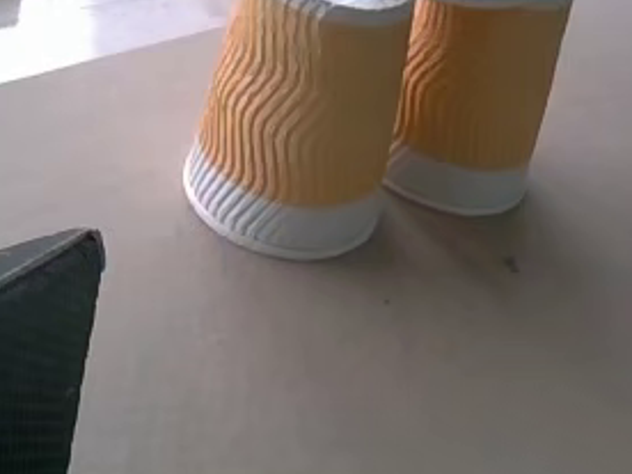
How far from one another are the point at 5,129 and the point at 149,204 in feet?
0.20

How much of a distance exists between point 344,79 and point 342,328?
0.239ft

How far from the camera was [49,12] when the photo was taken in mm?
374

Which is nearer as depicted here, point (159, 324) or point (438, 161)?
point (159, 324)

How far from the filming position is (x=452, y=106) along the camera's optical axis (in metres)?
0.31

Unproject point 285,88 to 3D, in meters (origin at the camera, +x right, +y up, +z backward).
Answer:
(-0.009, 0.044, -0.264)

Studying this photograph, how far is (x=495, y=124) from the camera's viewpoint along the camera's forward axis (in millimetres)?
312

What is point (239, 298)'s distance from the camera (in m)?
0.27

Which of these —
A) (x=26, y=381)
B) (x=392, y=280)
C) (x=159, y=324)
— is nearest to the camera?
(x=26, y=381)

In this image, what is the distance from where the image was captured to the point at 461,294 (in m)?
0.29

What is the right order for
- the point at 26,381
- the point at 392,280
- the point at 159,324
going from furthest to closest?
the point at 392,280 → the point at 159,324 → the point at 26,381

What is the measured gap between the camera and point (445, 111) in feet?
1.02

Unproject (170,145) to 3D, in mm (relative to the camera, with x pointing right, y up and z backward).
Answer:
(-51, 32, -318)

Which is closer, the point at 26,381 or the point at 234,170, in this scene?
the point at 26,381

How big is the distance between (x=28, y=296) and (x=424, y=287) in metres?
0.22

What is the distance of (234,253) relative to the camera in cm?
28.4

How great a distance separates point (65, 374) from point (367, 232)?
0.705ft

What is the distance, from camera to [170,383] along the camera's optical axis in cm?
23.8

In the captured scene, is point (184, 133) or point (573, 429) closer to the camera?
point (573, 429)

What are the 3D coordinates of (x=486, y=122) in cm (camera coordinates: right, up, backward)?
(5.9, 4.0, -31.1)

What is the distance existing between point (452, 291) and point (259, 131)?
8.0 cm

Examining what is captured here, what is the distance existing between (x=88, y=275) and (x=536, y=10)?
0.23 m

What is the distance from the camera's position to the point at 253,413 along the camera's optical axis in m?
0.24
